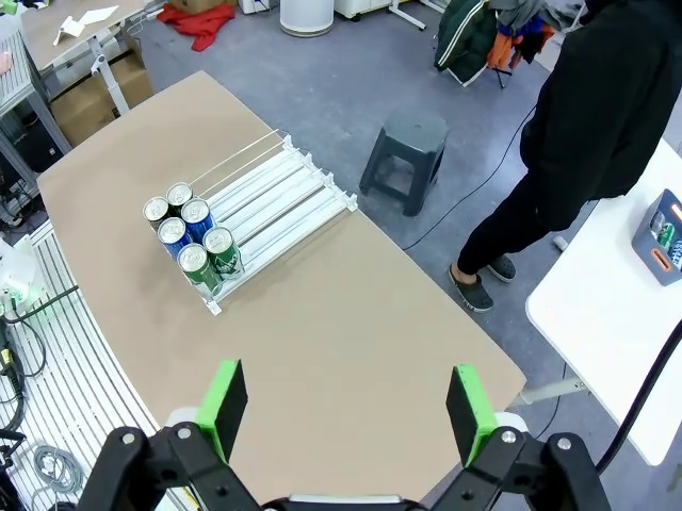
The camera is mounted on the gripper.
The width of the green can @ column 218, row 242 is 52 mm.
